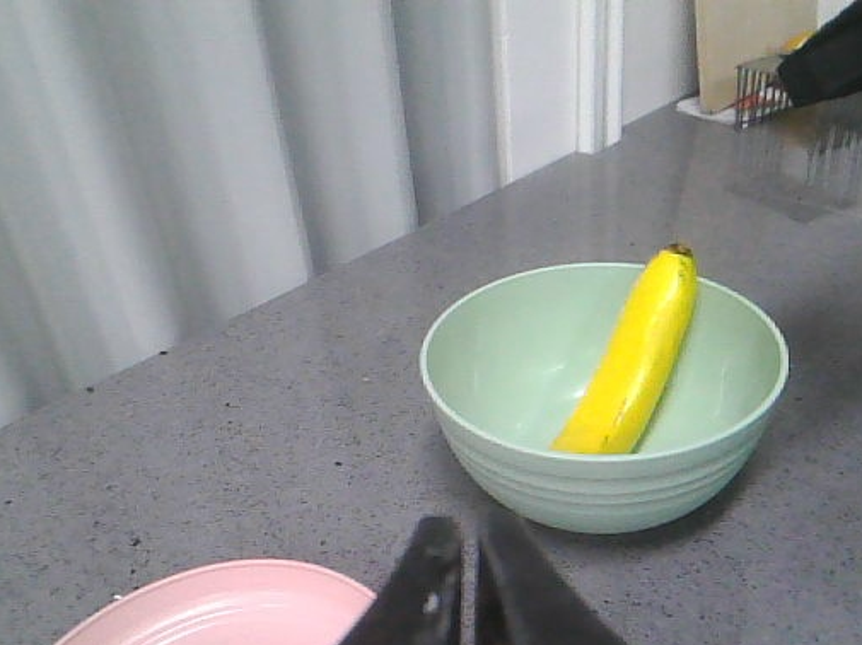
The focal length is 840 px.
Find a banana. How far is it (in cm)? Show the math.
Pixel: (615, 410)
Endpoints: (610, 342), (669, 373)
Size in pixels = √((669 − 610)² + (373 − 342)²) = 67 px
True size ≈ 3.8 cm
Depth = focal length × true size / size in pixels = 840 × 3.8 / 67 = 47.6 cm
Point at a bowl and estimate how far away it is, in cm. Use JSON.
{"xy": [512, 354], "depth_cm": 53.6}
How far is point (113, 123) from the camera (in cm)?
60.2
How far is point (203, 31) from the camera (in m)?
0.62
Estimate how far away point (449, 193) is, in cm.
87.0
